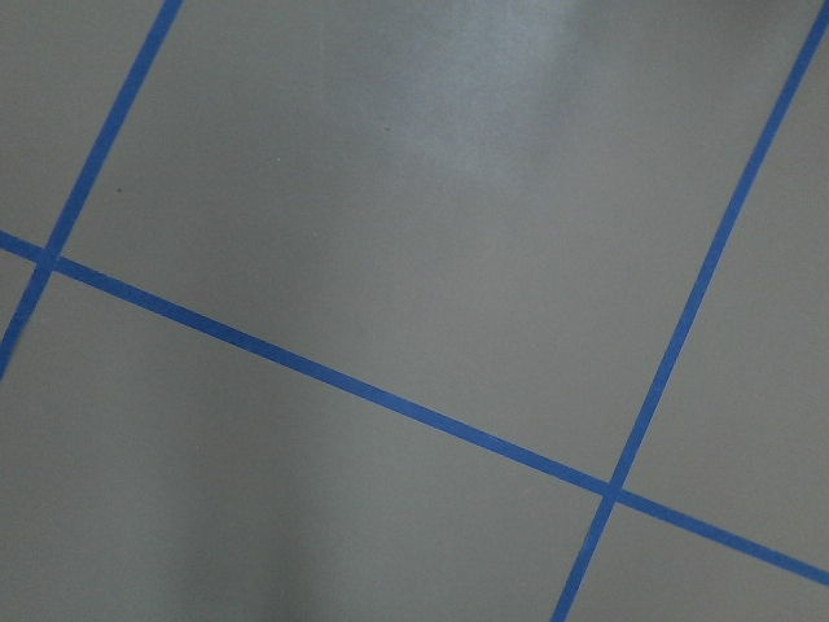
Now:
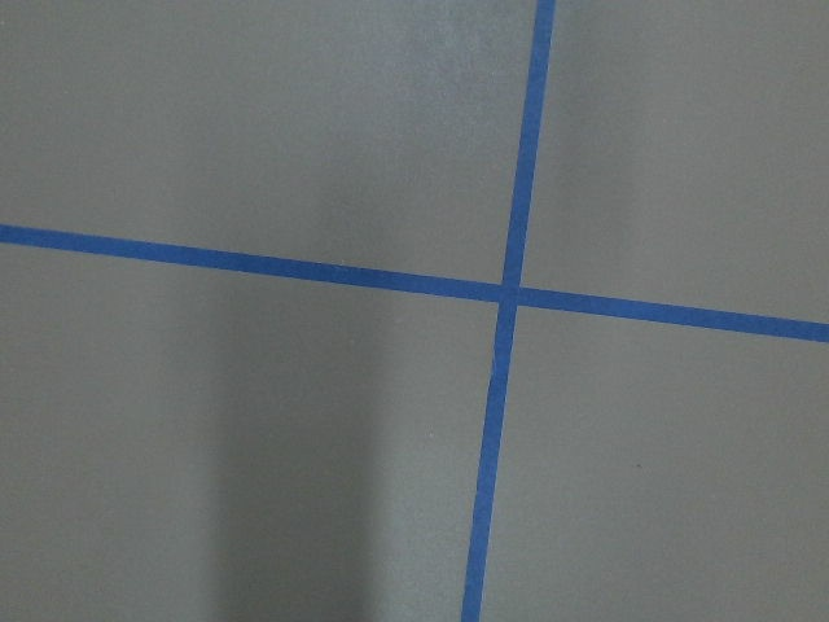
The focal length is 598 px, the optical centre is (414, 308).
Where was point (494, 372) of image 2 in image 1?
[583, 549]
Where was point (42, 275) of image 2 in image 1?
[250, 377]
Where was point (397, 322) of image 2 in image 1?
[524, 492]
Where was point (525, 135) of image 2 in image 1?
[658, 376]
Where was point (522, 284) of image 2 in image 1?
[624, 487]
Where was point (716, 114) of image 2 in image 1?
[792, 401]
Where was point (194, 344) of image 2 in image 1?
[361, 468]
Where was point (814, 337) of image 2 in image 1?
[807, 578]
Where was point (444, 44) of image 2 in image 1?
[622, 290]
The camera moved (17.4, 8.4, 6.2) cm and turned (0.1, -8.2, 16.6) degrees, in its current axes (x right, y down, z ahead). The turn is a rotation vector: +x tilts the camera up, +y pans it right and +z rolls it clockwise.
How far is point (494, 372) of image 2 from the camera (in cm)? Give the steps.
Same point in image 1: (583, 549)
Lens distortion: small
Without the rotation = (583, 549) rotated by (-0.1, 8.2, -16.6) degrees = (747, 490)
Parallax in x = 747 - 494 = 253 px
Pixels from centre = 747 - 414 = 333 px
Depth = (focal length · move right - pixels from centre · move ahead) / parallax = (598 · 17.4 - 333 · 6.2) / 253 = (10405.2 - 2064.6) / 253 = 8340.6 / 253 = 33.0 cm
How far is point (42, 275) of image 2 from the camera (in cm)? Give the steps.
Same point in image 1: (250, 377)
Lens distortion: small
Without the rotation = (250, 377) rotated by (-0.1, 8.2, -16.6) degrees = (364, 407)
Parallax in x = 364 - 42 = 322 px
Pixels from centre = 364 - 414 = -50 px
Depth = (focal length · move right - pixels from centre · move ahead) / parallax = (598 · 17.4 - (-50) · 6.2) / 322 = (10405.2 - (-310)) / 322 = 10715.2 / 322 = 33.3 cm
